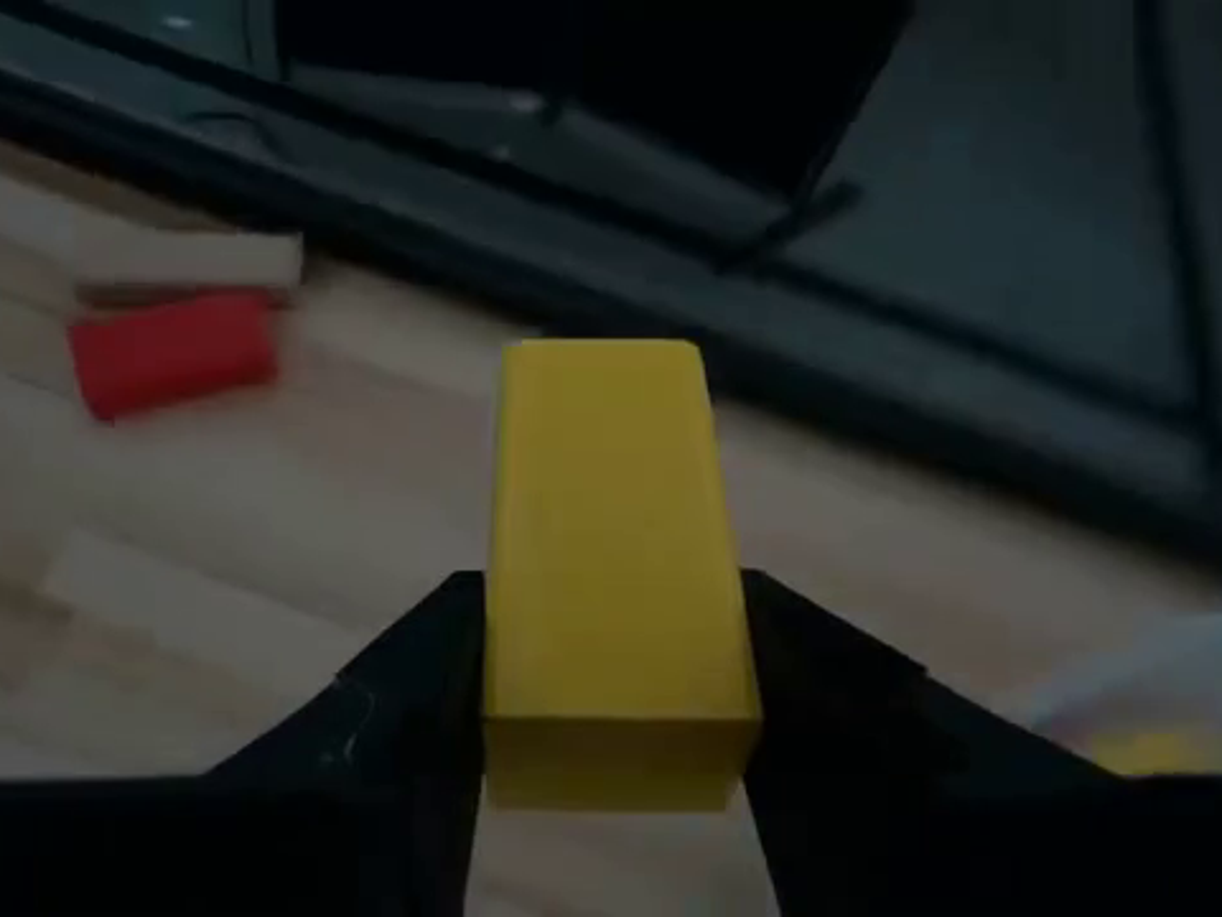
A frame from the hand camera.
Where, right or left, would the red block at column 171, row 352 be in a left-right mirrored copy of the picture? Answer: Right.
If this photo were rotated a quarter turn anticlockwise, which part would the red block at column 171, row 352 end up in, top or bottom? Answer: Bottom.
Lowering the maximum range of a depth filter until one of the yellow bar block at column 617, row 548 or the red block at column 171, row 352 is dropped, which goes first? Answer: The red block.
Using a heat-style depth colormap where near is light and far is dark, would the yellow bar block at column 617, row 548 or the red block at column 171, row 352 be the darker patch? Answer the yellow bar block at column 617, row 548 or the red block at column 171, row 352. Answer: The red block.
